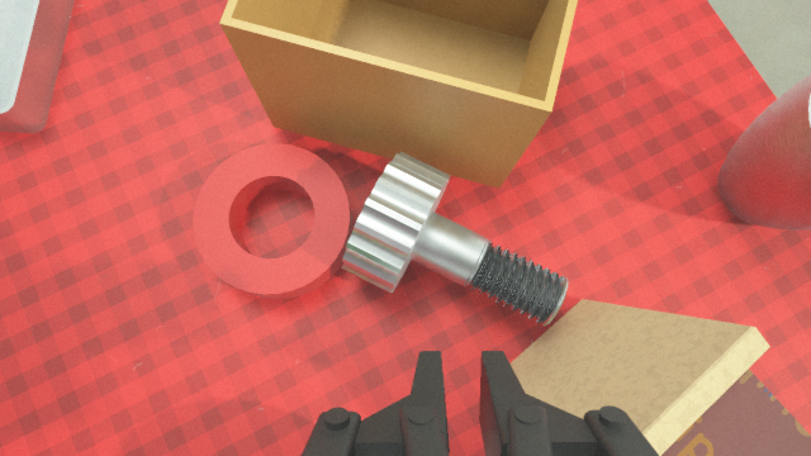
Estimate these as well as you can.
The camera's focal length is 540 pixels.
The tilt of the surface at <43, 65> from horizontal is 90 degrees.
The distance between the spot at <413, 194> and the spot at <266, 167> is 6.4 cm.
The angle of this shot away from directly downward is 13 degrees.
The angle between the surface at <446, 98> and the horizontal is 90 degrees.
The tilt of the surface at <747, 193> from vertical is 12 degrees.
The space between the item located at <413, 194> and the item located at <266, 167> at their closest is 0.4 cm.
